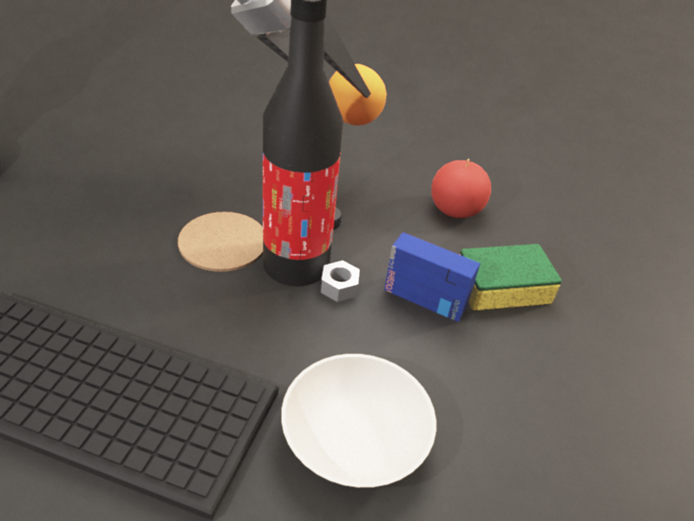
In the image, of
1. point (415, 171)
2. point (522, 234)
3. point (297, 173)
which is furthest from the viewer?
point (415, 171)

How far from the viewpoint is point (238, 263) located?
2.334 ft

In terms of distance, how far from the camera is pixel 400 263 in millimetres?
671

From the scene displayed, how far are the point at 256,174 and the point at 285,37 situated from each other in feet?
0.622

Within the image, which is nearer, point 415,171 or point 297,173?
point 297,173

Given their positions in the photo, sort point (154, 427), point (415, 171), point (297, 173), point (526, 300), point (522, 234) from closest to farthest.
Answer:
point (154, 427)
point (297, 173)
point (526, 300)
point (522, 234)
point (415, 171)

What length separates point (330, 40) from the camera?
2.168ft

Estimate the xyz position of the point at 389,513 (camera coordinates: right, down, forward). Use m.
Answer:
(0.034, 0.205, 0.516)

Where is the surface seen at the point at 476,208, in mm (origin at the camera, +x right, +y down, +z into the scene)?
(159, -63, 783)

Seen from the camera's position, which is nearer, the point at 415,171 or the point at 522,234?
the point at 522,234

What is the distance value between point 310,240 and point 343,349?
0.380 ft

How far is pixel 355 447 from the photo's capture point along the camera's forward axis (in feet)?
1.814

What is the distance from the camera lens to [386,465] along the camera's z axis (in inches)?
21.22

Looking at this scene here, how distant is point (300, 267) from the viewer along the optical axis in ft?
2.229

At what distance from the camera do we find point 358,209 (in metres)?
0.810

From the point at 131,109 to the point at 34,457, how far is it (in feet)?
1.867

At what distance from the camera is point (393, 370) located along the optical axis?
0.589 meters

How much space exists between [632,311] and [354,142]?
43.9 cm

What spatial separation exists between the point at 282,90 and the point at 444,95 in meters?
0.555

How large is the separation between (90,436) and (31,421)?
0.168 feet

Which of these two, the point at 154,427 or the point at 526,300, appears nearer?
the point at 154,427

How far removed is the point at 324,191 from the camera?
0.624 metres

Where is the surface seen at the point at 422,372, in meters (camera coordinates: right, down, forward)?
(0.075, 0.110, 0.626)
